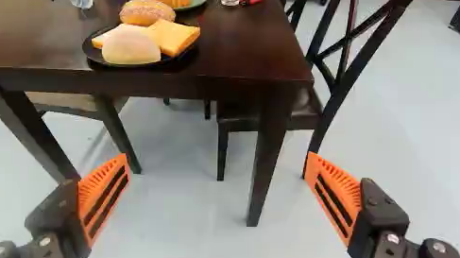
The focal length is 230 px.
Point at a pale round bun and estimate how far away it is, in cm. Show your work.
Pixel: (132, 46)
Edge pixels: (102, 44), (157, 44)
Size in pixels = 157 - 102 = 55 px
True size ≈ 9.8 cm
Distance from the camera = focal length × true size / size in pixels = 230 × 9.8 / 55 = 41.0 cm
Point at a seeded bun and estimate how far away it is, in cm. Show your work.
Pixel: (147, 11)
Edge pixels: (120, 12), (174, 12)
Size in pixels = 174 - 120 = 54 px
True size ≈ 13.1 cm
Distance from the camera = focal length × true size / size in pixels = 230 × 13.1 / 54 = 55.8 cm
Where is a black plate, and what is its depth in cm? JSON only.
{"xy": [91, 48], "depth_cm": 48.1}
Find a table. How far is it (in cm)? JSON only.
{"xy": [232, 53], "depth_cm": 49.7}
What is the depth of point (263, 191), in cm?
73.7
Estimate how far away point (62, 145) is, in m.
1.168
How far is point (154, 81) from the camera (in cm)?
44.7
